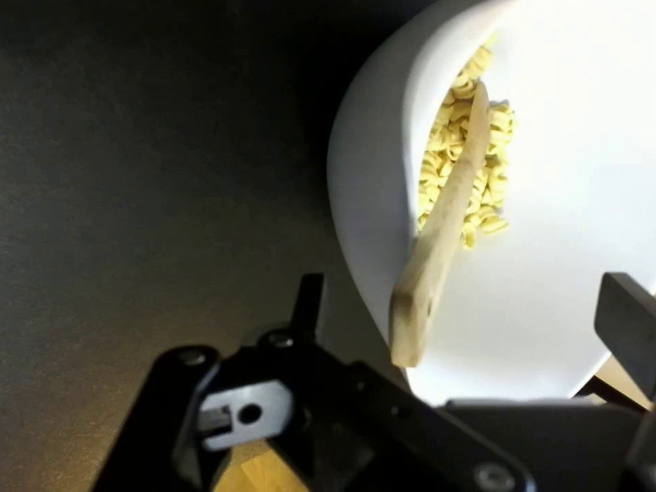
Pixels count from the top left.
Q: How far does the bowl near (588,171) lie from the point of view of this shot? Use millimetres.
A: 375
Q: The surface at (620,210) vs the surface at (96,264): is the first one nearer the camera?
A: Nope.
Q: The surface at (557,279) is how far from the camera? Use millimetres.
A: 373
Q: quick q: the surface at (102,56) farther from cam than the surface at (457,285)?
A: Nope.
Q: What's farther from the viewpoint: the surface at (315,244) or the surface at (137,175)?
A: surface at (315,244)
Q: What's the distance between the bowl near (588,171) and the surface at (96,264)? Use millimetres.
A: 347
